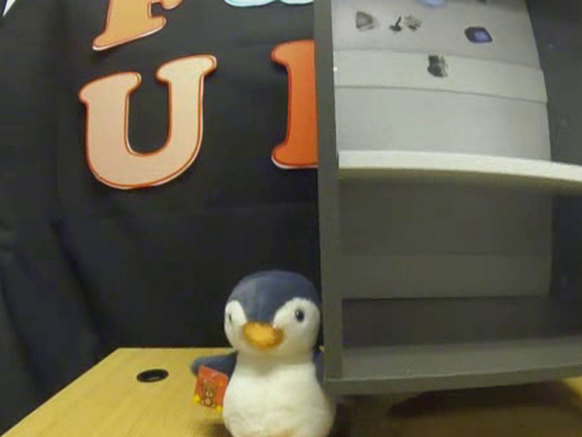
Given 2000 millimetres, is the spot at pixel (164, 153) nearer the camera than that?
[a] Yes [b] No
a
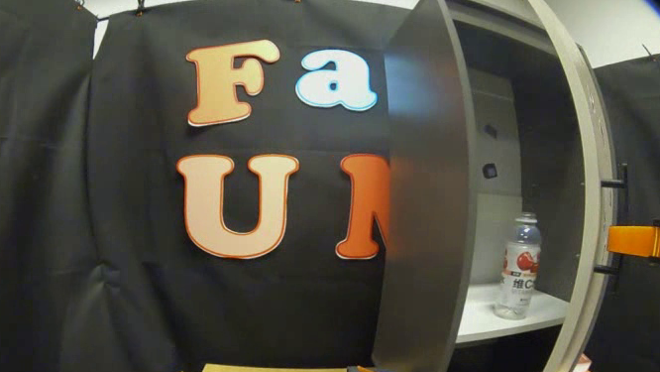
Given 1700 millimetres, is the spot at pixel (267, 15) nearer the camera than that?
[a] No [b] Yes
b
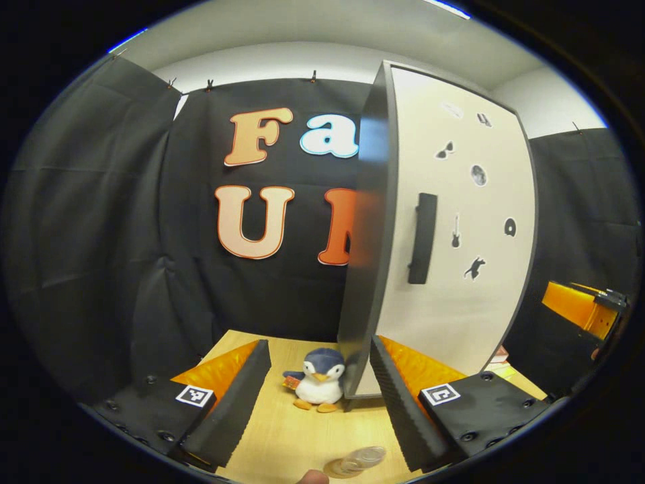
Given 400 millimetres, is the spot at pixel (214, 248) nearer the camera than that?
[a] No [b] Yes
a
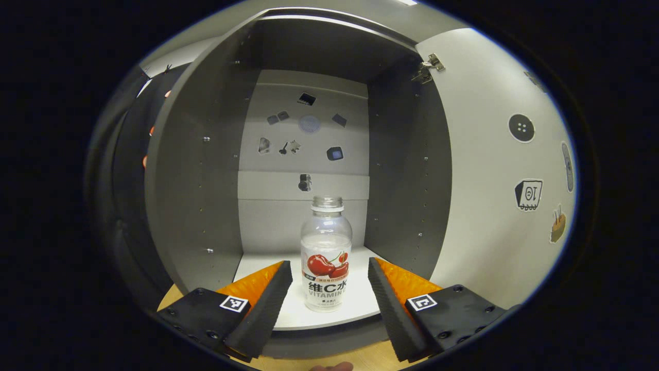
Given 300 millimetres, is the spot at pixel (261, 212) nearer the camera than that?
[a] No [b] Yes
a
